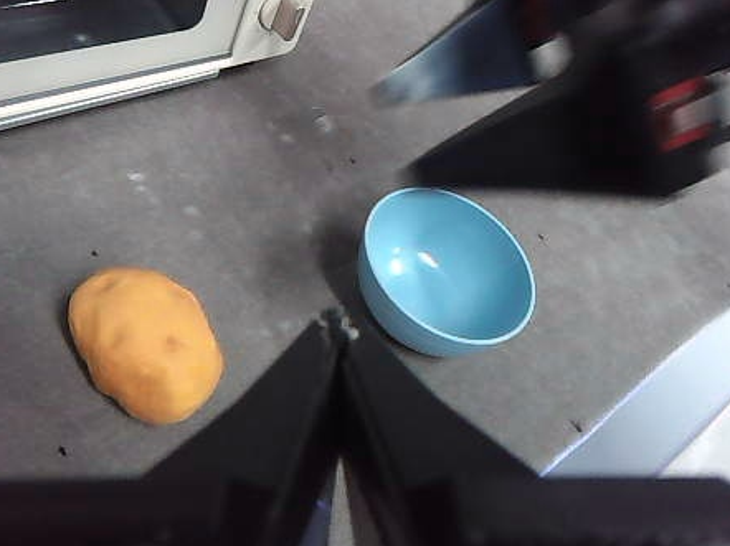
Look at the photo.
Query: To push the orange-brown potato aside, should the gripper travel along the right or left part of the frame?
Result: Left.
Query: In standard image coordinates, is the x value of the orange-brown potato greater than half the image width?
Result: No.
